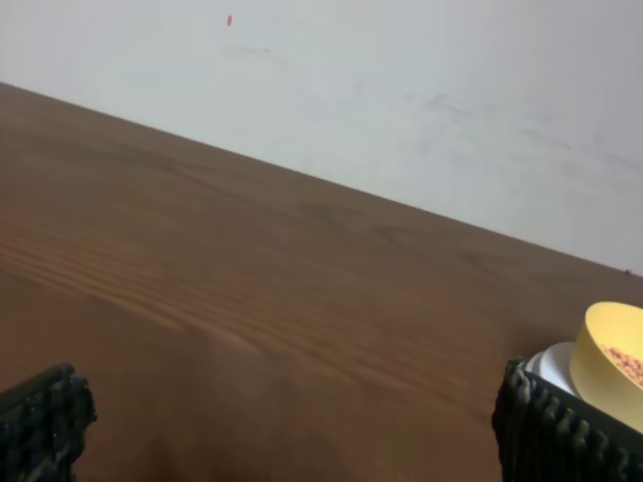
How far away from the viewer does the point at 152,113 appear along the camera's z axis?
1.948 ft

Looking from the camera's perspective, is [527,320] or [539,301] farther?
[539,301]

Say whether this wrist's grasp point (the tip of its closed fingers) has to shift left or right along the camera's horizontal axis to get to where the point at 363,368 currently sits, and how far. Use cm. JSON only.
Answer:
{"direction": "right", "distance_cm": 3.8}

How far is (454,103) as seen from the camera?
1.818 ft

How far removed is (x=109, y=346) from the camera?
0.929 feet

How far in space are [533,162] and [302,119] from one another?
308 millimetres

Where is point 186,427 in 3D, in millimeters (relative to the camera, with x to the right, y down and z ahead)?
(-80, 111, 252)

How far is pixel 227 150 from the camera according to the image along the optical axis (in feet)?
1.998

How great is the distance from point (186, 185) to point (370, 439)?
343 mm

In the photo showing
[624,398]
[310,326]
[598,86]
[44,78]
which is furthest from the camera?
[44,78]

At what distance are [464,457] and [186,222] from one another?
31.3 centimetres

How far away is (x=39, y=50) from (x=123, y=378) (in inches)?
20.73

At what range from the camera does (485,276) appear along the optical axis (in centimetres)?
51.4

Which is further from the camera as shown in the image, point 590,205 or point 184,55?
point 590,205

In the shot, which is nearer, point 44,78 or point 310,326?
point 310,326

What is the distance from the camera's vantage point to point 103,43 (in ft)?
1.820

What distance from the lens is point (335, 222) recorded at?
1.701ft

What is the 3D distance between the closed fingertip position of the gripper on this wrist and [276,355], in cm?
23.3

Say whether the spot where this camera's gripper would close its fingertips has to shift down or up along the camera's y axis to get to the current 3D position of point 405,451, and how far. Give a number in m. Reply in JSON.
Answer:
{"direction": "down", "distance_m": 0.103}

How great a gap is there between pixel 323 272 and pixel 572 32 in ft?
1.306

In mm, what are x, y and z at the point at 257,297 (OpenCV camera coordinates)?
(-55, 48, 368)

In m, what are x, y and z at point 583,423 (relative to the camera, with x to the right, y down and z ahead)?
(0.044, 0.031, 0.076)

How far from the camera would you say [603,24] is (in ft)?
1.643

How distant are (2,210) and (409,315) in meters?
0.376

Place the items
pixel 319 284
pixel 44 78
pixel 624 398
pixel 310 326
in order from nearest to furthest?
pixel 624 398 → pixel 310 326 → pixel 319 284 → pixel 44 78

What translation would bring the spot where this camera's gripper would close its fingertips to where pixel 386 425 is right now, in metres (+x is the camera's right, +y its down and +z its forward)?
(0.050, 0.091, 0.203)

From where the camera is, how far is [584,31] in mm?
506
